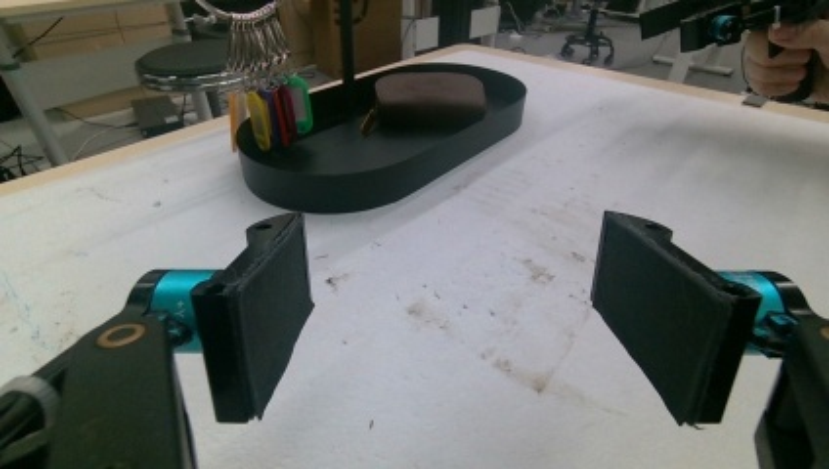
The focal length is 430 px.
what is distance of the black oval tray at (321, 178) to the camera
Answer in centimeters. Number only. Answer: 26.9
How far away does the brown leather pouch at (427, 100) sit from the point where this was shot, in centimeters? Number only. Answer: 39.2
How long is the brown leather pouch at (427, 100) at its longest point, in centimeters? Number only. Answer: 10.1
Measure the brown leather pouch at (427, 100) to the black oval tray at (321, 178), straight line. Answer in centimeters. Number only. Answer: 16.8
